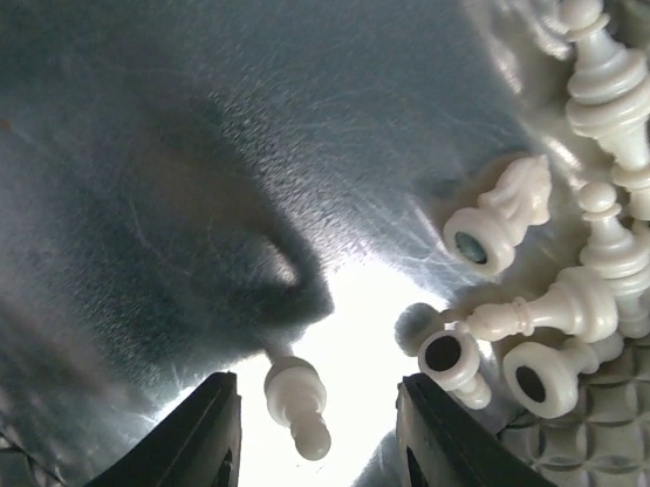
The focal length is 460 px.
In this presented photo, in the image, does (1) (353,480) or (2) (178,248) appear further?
(1) (353,480)

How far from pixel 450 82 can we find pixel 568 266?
0.062 m

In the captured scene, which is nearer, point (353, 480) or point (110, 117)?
point (110, 117)

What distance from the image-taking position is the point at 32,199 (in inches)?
3.82

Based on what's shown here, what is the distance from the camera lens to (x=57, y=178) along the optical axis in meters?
0.097

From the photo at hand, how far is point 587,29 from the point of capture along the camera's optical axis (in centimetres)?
10.0

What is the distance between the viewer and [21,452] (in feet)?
0.345

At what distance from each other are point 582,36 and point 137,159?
0.102 meters

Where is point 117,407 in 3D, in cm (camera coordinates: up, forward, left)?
(-4.1, 11.2, 5.1)

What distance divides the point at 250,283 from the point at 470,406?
6.9 centimetres

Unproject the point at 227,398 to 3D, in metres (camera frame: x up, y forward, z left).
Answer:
(-0.030, 0.088, 0.019)

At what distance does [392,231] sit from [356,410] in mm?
51

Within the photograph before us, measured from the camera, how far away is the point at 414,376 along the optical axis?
92 mm

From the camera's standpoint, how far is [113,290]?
10.5cm

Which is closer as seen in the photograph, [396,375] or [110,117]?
[110,117]

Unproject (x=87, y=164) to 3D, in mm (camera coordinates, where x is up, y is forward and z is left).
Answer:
(17, 98, 52)

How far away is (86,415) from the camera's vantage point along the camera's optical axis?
11.1 cm

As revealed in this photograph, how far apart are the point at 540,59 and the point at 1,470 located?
0.523 ft

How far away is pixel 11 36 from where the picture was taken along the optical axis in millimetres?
89

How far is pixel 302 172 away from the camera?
10.9cm

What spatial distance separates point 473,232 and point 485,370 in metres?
0.045
